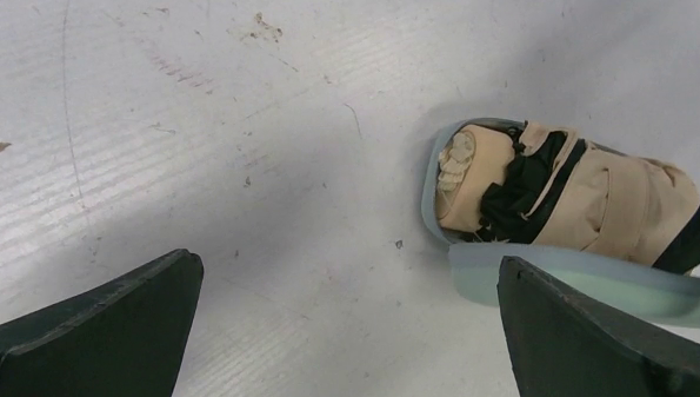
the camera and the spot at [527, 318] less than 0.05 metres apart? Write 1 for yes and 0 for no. 0
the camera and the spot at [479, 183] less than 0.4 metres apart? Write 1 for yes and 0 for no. 1
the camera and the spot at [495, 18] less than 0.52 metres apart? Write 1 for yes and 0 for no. 1
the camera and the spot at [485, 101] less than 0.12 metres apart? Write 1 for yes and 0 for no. 0
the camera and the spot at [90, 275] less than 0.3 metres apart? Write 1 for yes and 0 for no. 1
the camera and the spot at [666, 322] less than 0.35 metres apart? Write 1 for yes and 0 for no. 1
